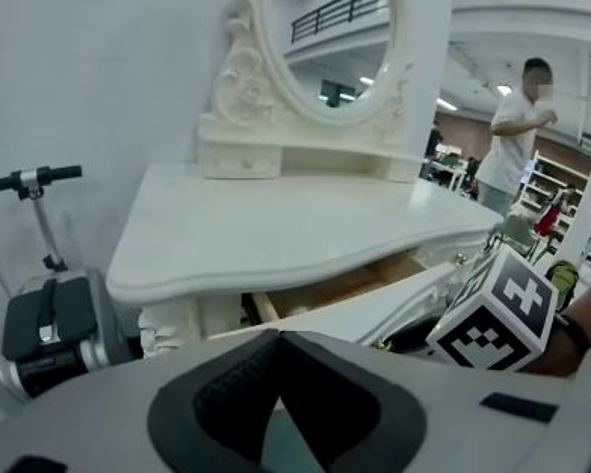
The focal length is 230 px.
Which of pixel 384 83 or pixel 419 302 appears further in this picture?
pixel 384 83

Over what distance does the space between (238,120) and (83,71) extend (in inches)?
15.40

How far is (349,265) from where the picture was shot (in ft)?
0.923

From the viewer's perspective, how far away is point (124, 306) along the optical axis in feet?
0.582

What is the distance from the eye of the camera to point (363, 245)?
31.0 centimetres

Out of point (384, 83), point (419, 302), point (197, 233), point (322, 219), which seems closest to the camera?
point (197, 233)

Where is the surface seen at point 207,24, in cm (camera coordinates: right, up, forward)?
(-19.7, 49.6, 38.3)

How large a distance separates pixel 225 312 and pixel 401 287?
0.246 m

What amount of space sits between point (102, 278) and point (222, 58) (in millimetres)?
645

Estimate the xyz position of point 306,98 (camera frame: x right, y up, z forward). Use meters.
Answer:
(0.034, 0.370, 0.553)

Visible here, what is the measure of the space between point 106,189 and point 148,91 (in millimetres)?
269

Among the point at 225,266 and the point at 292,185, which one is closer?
the point at 225,266

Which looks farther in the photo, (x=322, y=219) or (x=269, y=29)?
(x=269, y=29)

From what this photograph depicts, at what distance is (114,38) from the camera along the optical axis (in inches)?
12.02

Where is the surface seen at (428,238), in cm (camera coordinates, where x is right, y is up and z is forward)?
(24.7, -0.5, 39.7)

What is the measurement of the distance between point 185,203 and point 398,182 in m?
0.666

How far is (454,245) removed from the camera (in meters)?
0.503

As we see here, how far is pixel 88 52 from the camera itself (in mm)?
291

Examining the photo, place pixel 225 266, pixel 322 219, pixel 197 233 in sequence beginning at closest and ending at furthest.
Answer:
pixel 225 266 → pixel 197 233 → pixel 322 219

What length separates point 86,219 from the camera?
466 mm

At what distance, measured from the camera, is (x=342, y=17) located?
306.1 cm

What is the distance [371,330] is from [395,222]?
237mm

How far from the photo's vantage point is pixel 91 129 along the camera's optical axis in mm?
379
